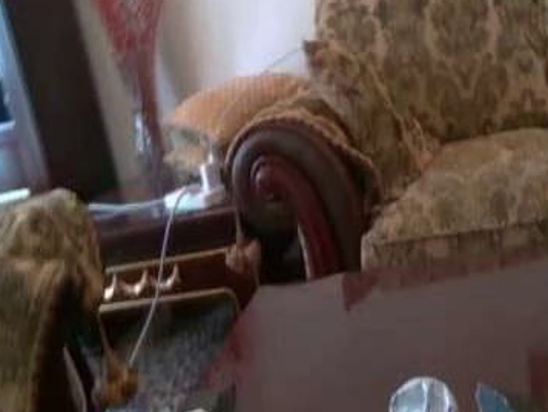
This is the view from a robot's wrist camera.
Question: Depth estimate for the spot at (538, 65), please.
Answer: Approx. 1471 mm

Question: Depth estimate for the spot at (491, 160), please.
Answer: Approx. 1239 mm

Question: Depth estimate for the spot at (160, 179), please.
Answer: Approx. 2011 mm

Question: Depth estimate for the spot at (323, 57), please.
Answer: Approx. 1261 mm

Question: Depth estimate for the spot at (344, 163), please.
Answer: Approx. 1210 mm

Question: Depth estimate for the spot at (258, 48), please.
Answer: Approx. 2117 mm

